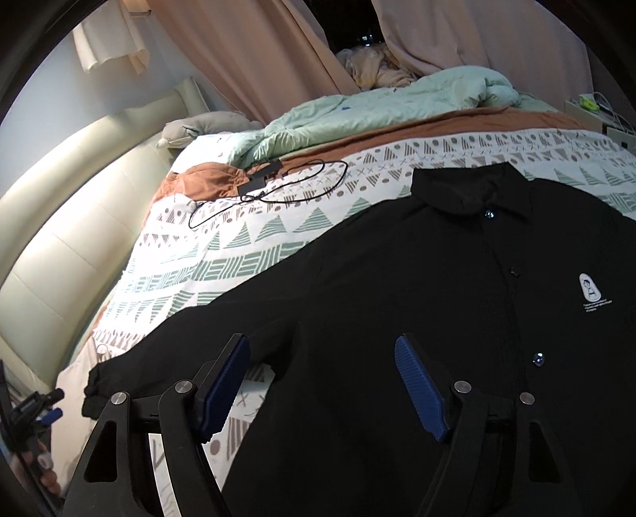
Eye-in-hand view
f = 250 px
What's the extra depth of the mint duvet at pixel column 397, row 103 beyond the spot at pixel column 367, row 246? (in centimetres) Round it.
45

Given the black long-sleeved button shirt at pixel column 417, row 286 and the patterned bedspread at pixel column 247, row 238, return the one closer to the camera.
black long-sleeved button shirt

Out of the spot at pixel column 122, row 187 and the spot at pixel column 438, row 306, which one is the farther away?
spot at pixel column 122, row 187

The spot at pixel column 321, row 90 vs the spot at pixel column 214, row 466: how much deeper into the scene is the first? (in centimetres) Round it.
91

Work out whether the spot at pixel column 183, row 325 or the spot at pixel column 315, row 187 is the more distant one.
spot at pixel column 315, row 187

